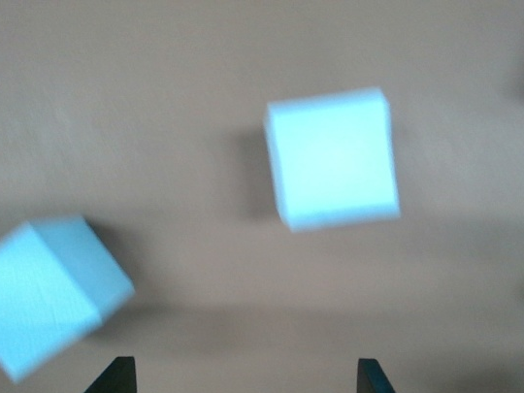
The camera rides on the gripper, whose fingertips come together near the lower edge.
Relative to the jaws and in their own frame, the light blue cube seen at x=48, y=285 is 104 millimeters to the left, 35 millimeters up and 31 millimeters forward.
